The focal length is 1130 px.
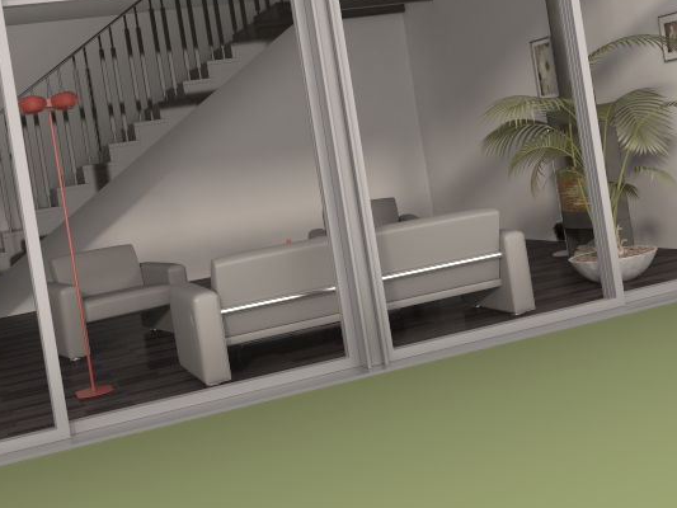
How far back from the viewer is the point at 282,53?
12890mm

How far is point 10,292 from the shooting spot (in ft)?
39.8

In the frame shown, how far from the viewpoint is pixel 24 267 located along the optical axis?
1216cm

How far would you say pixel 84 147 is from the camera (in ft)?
40.3

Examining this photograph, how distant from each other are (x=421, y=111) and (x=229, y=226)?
2.65 meters

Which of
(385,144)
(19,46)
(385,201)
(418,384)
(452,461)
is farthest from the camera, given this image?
(385,144)

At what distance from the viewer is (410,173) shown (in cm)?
1344

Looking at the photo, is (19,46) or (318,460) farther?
(19,46)

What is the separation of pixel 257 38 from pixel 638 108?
4.80 metres

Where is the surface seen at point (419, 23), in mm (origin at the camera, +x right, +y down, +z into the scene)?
(935, -2671, 12864)

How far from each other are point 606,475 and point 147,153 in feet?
30.7

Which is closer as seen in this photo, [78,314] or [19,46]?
[78,314]

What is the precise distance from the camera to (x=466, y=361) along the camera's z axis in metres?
6.01

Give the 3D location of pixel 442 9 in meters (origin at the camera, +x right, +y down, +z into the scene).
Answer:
(1.14, -2.69, 12.19)

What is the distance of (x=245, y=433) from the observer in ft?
17.4

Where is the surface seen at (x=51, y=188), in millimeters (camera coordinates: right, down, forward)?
(-3027, -706, 12204)

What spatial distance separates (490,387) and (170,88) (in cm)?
775

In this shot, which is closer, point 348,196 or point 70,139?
point 348,196

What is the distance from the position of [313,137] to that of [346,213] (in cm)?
47

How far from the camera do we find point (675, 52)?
8310 millimetres

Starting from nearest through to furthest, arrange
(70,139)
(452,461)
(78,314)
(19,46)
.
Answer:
(452,461) → (78,314) → (70,139) → (19,46)

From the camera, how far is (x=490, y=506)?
147 inches

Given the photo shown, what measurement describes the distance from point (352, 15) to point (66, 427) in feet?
27.1
